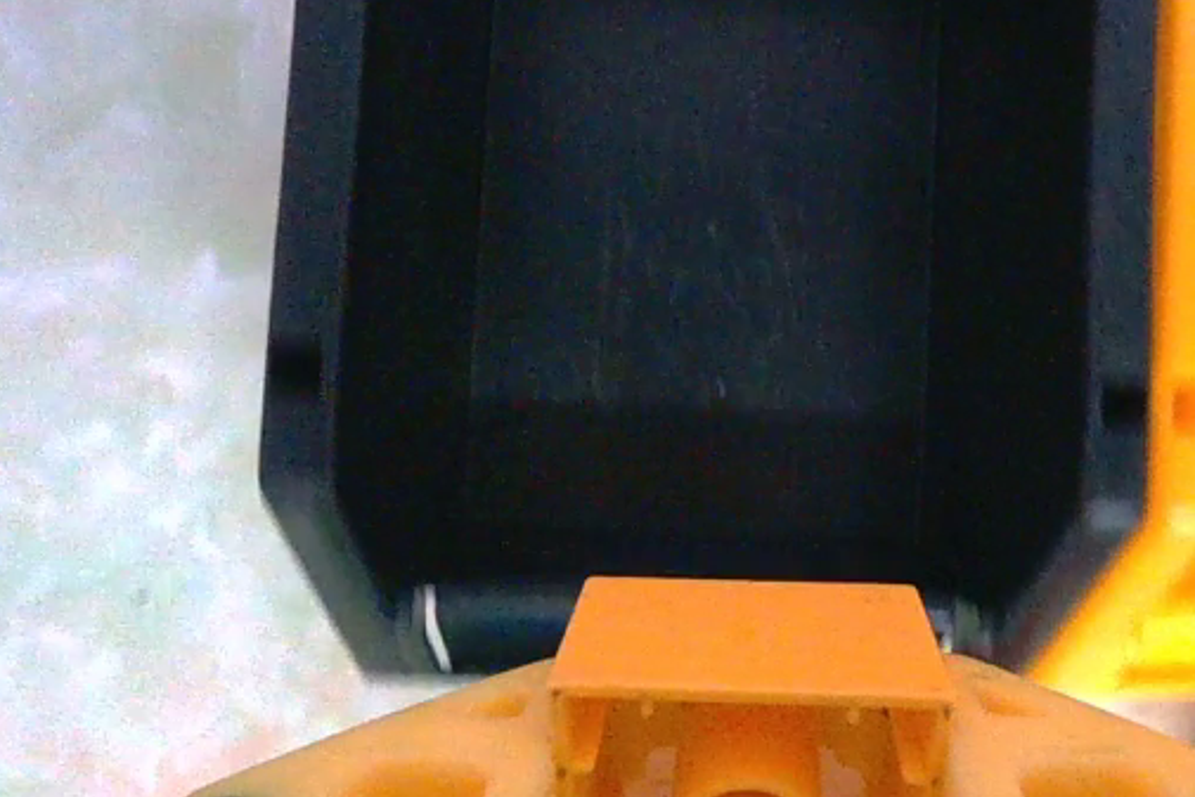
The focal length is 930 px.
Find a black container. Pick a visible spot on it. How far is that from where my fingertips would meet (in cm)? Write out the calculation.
Where the fingertips would meet: at (746, 651), depth ≈ 9.5 cm
Black container: at (713, 214), depth ≈ 20.1 cm
Forward = object depth − fingertip depth = 20.1 − 9.5 = 10.6 cm
Right of the fingertips ≈ -0.6 cm
Down from the fingertips ≈ -6.1 cm
Straight-line distance = √(forward² + right² + down²) = √(10.6² + (-0.6)² + (-6.1)²) = 12.2 cm
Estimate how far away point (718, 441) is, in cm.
19.9
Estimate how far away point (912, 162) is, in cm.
20.5
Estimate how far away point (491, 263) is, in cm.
19.6
